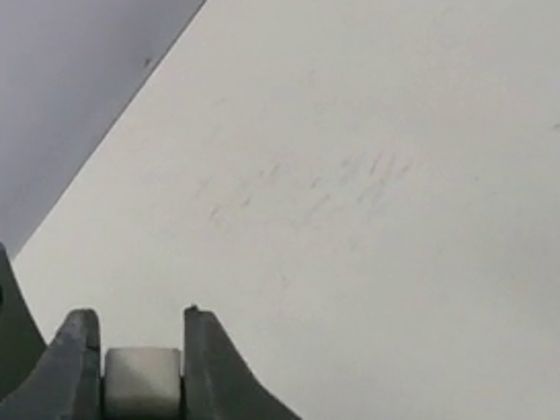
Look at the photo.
The depth of pixel column 37, row 156 is 757 mm.
The distance from the camera to pixel column 347, row 152 is 528 mm.
Pixel column 275, row 349 has a depth from the camera of 471 mm.
The camera's distance to pixel column 154, row 179 is greater than its distance to pixel column 431, row 234 by 159 mm.
Pixel column 528, row 197 has a depth from the camera of 442 mm.
Measured from the camera, pixel column 370, row 332 is 446 mm away.
Pixel column 431, row 234 and pixel column 154, row 179 are 231 mm apart.
